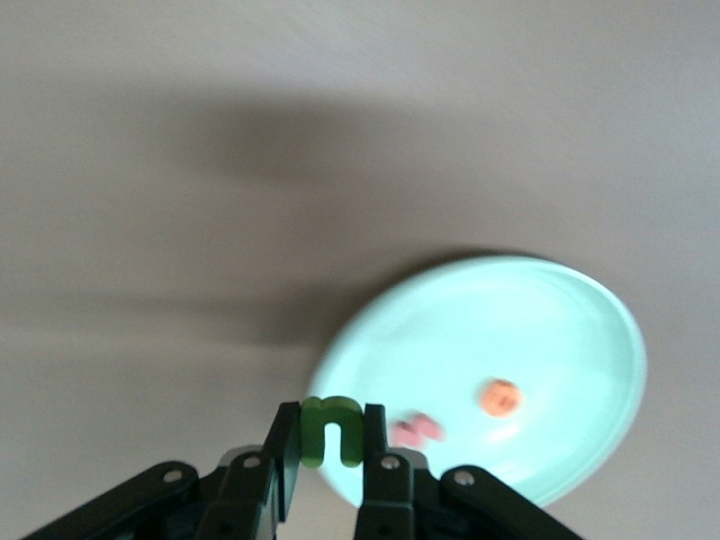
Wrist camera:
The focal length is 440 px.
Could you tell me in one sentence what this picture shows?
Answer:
A black gripper holds a small green arch-shaped piece beside a pale turquoise plate with a round orange piece and some pink on it.
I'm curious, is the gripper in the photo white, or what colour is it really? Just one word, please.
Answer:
Black
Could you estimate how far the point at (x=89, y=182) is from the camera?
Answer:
20.6 centimeters
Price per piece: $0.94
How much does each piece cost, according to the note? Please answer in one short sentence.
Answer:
Each piece costs $0.94.
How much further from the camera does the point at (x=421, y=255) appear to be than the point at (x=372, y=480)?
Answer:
12.8 centimeters
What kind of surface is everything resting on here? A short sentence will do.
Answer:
It is a plain, smooth greyish surface.
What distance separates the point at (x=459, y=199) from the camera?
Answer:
22.8 centimeters
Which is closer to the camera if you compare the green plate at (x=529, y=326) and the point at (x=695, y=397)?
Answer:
the green plate at (x=529, y=326)
